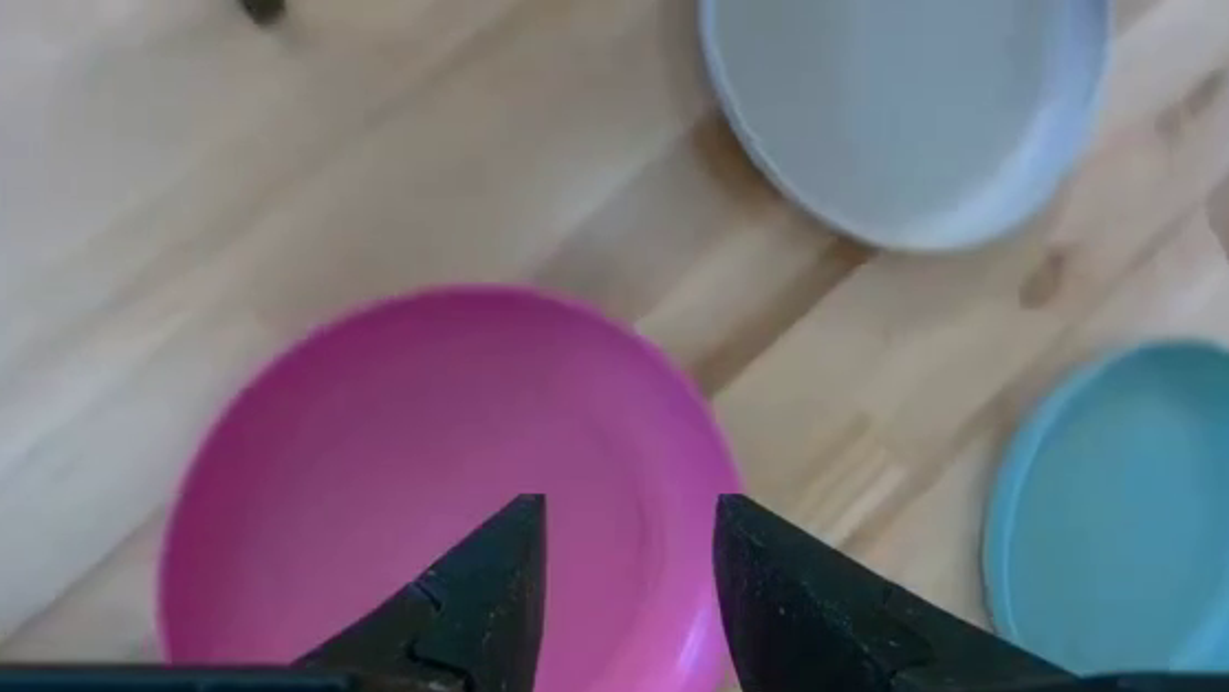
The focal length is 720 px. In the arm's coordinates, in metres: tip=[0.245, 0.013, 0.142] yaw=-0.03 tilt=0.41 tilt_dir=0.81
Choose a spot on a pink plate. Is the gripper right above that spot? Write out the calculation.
Pink plate: at (474, 395)
Where the gripper would land: (488, 438)
Offset right in the image: about -0.004 m
Offset up in the image: about 0.015 m
Image right, in the arm's axes = (cos(yaw), sin(yaw)) = (cos(-0.03), sin(-0.03)) = (1.000, -0.030)
Image up, in the arm's axes = (-sin(yaw), cos(yaw)) = (0.030, 1.000)
Move = offset right * image right + offset up * image up = -0.004 * (1.000, -0.030) + 0.015 * (0.030, 1.000) = (-0.004, 0.015) m
New position = tip + move = (0.245, 0.013) + (-0.004, 0.015) = (0.241, 0.028) m
Length of the move = sqrt((-0.004)^2 + 0.015^2) = 0.016 m
Lined up (within 0.02 m)? 0.016 < 0.02, so yes
